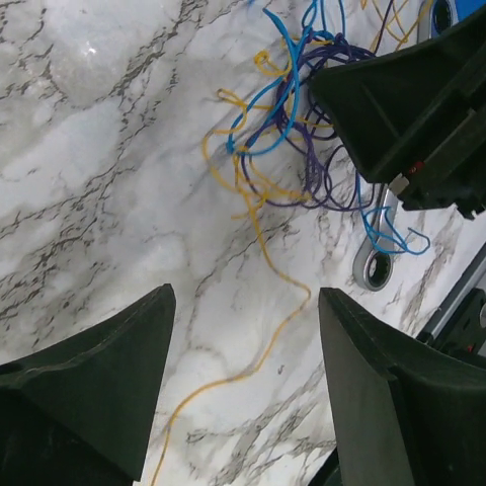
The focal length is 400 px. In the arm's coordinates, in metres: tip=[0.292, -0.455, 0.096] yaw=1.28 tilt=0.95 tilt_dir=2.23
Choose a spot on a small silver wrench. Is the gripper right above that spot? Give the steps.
Small silver wrench: at (372, 263)
Where the gripper would land: (164, 267)
Gap right in the picture ≈ 0.158 m
Gap up in the picture ≈ -0.015 m
Picture right, in the arm's axes = (cos(yaw), sin(yaw)) = (cos(1.28), sin(1.28)) = (0.287, 0.958)
Picture up, in the arm's axes = (-sin(yaw), cos(yaw)) = (-0.958, 0.287)
Move = gap right × picture right + gap up × picture up = 0.158 × (0.287, 0.958) + (-0.015) × (-0.958, 0.287) = (0.060, 0.147) m
Goal = tip + move = (0.292, -0.455) + (0.060, 0.147) = (0.352, -0.308) m
Length of the move = √(0.060² + 0.147²) = 0.159 m
Lined up (within 0.02 m)? 0.159 ≥ 0.02, so no
